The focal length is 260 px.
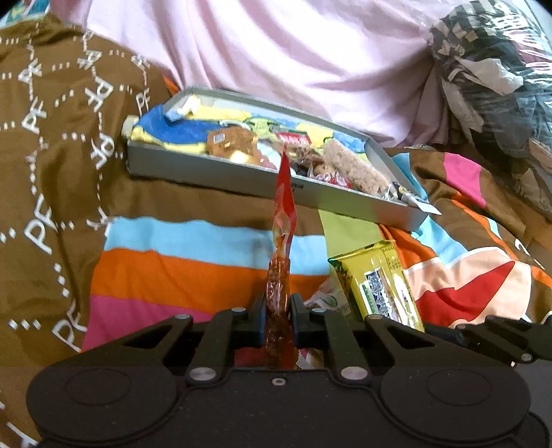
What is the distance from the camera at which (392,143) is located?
48.7 centimetres

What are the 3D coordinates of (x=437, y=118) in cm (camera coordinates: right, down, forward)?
(38.4, -29.1, 48.8)

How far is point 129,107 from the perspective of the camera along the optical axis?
20.9cm

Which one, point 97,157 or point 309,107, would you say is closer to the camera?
point 97,157

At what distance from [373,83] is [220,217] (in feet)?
1.502

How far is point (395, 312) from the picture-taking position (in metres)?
0.158

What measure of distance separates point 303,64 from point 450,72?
30.1 cm

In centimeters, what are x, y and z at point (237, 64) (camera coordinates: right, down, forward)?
(-6.9, -29.3, 35.9)

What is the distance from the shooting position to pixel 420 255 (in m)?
0.270

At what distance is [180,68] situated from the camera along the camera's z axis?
1.114 ft

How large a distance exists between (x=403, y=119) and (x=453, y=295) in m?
0.434

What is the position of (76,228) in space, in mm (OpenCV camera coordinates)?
(-159, -8, 158)

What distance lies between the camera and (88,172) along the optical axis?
0.537ft

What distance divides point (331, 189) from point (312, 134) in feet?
0.740

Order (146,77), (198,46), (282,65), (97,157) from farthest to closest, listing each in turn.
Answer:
(282,65)
(198,46)
(146,77)
(97,157)

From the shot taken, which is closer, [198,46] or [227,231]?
[227,231]

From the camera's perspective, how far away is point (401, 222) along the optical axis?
28.5 centimetres

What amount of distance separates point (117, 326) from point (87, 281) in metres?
0.042

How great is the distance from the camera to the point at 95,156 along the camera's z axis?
17.1cm

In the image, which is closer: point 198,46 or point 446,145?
point 198,46

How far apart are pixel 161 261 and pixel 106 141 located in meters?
0.126

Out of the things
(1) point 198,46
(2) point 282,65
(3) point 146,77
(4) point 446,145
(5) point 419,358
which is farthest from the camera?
(4) point 446,145

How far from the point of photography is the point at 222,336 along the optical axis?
81mm
